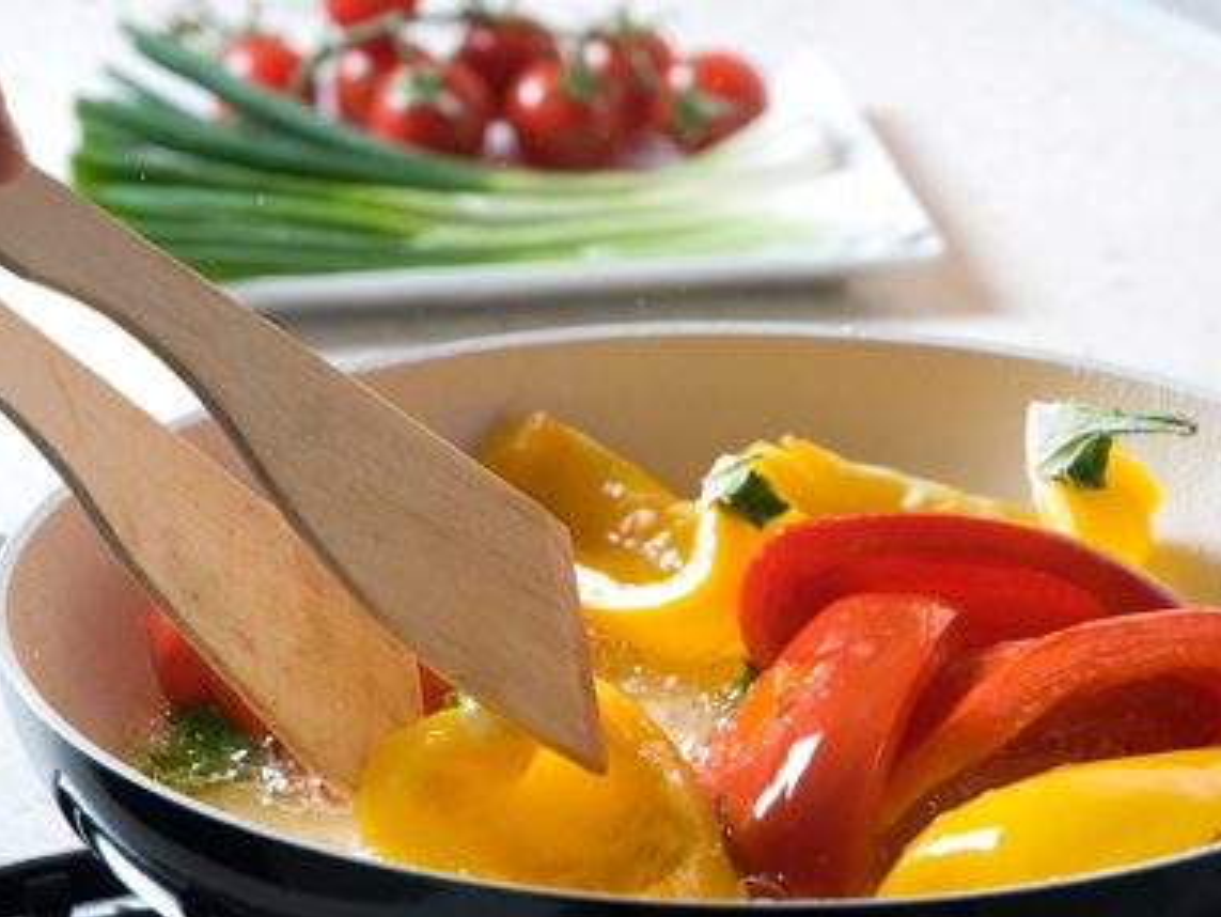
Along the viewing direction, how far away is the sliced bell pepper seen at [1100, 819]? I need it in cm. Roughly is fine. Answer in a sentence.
The z-distance from the camera to the sliced bell pepper seen at [1100, 819] is 65 centimeters.

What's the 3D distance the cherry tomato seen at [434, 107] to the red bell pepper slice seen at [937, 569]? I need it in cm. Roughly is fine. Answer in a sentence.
The real-world distance between the cherry tomato seen at [434, 107] and the red bell pepper slice seen at [937, 569] is approximately 52 centimeters.

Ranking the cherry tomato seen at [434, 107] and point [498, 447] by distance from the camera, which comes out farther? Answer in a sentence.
Comparing the cherry tomato seen at [434, 107] with point [498, 447], the object at greater depth is the cherry tomato seen at [434, 107].

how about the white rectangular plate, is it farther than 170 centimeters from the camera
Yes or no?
No.

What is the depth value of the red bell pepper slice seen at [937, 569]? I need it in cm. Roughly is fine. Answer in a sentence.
The red bell pepper slice seen at [937, 569] has a depth from the camera of 71 centimeters.

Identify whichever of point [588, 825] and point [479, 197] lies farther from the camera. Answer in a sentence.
Comparing point [479, 197] and point [588, 825], the more distant object is point [479, 197].

